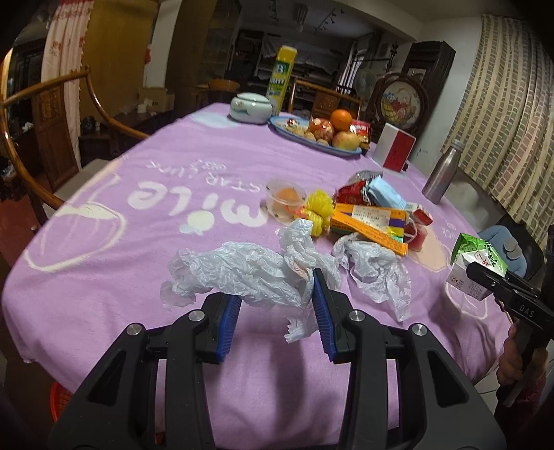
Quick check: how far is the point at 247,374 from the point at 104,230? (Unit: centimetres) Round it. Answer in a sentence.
The distance from the point at 247,374 to the point at 104,230 is 20cm.
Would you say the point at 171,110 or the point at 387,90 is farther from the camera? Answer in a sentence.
In terms of distance to the camera, between the point at 171,110 and the point at 387,90 the larger belongs to the point at 171,110.
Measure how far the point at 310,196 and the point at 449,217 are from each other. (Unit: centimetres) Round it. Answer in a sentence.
The point at 310,196 and the point at 449,217 sit about 51cm from each other.
